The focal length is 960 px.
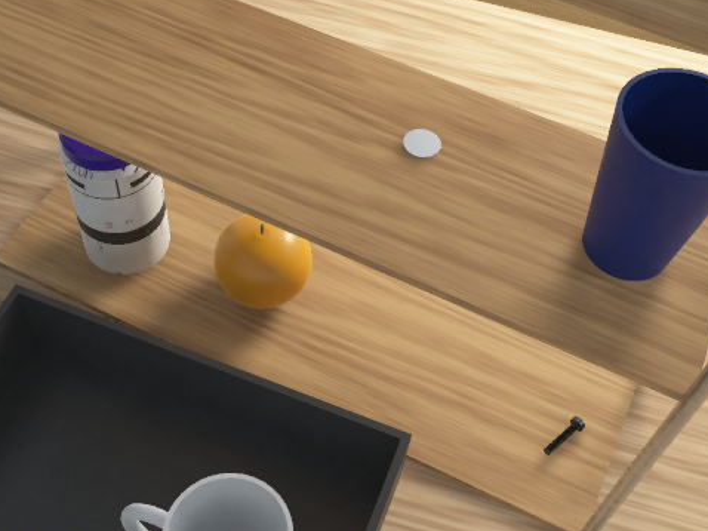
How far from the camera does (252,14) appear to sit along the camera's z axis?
2.115 feet

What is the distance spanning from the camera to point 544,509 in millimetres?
684

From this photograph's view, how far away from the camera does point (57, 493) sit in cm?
67.0

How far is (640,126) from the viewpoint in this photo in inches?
20.22

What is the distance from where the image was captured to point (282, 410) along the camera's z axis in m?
0.667

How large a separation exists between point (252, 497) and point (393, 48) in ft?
1.705

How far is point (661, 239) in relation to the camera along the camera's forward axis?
19.65 inches

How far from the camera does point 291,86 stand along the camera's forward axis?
0.608 metres

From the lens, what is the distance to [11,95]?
1.927ft

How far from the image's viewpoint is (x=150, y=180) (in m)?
0.699

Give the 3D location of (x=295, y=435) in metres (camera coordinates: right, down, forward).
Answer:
(-0.042, 0.122, 0.692)

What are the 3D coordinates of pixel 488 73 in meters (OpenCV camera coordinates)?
(0.132, -0.190, 0.946)

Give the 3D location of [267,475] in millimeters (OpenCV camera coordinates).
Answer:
(-62, 151, 689)
